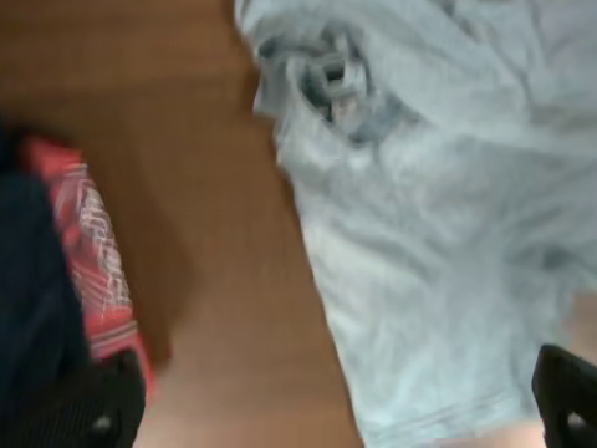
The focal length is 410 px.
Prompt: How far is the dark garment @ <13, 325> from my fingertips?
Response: 263 mm

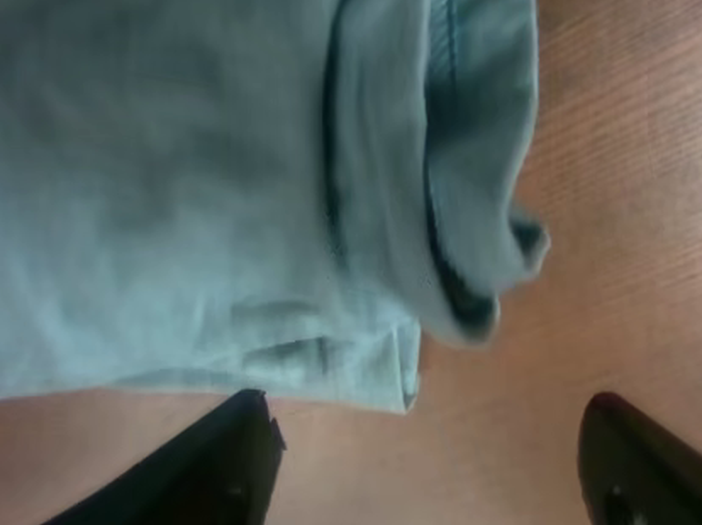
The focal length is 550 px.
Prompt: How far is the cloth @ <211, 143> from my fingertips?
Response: 92 mm

